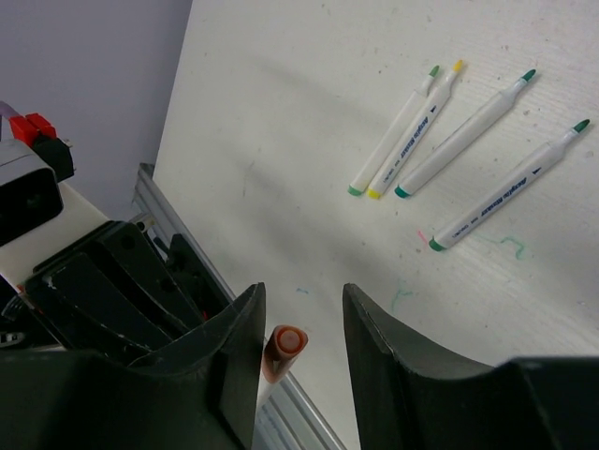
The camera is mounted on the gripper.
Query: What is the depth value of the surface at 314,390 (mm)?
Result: 353 mm
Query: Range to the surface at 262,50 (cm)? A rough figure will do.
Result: 41 cm
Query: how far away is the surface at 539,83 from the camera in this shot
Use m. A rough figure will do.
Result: 0.21 m
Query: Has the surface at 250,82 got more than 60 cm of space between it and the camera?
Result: no
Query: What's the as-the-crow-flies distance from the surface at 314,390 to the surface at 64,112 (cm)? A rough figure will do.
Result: 53 cm
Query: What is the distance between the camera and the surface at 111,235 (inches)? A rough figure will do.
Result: 8 in
